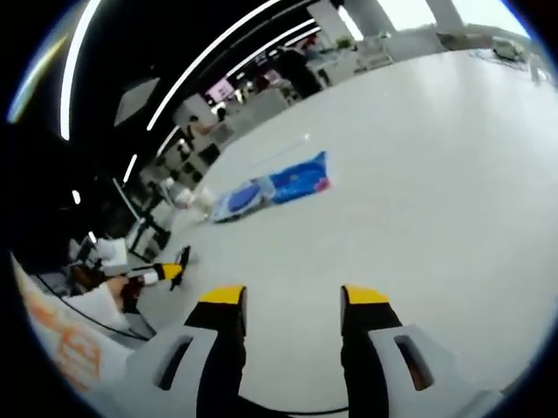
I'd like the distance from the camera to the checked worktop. The camera can't see the checked worktop from here.
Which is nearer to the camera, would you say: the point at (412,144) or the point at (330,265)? That's the point at (330,265).
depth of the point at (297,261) It's about 24.8 cm away.
